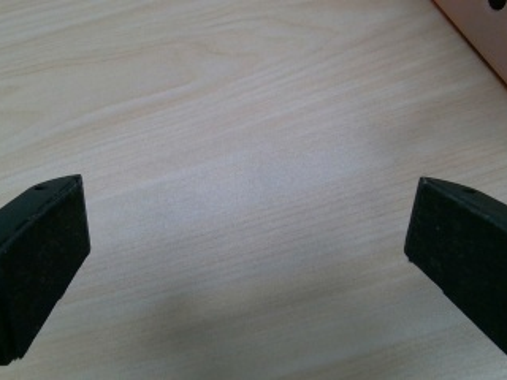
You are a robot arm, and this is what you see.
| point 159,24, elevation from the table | 0.000 meters. |
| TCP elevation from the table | 0.021 meters. |
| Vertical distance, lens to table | 0.125 meters. |
